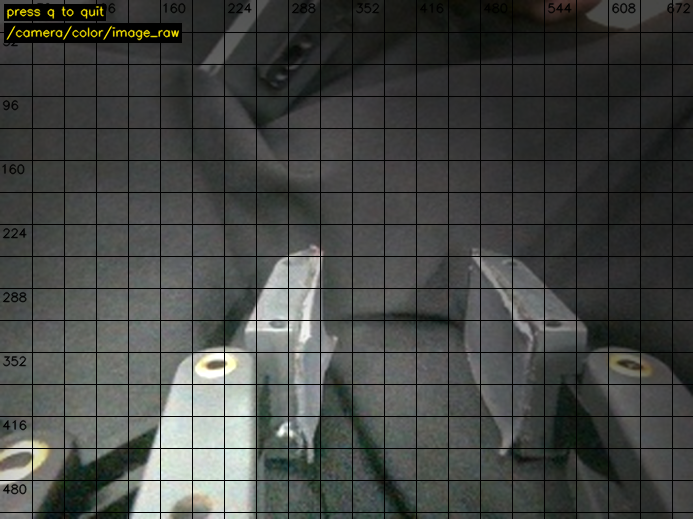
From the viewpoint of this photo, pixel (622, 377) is 0.065 m away.
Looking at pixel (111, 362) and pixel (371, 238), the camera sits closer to pixel (111, 362).
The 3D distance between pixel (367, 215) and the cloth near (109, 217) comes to 0.069 m.
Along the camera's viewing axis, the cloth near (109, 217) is 0.120 m out.
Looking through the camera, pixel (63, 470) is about 0.055 m away.
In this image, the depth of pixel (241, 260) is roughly 0.126 m.
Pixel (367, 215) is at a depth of 0.139 m.
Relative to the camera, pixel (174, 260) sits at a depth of 0.115 m.
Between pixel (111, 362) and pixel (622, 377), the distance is 0.092 m.
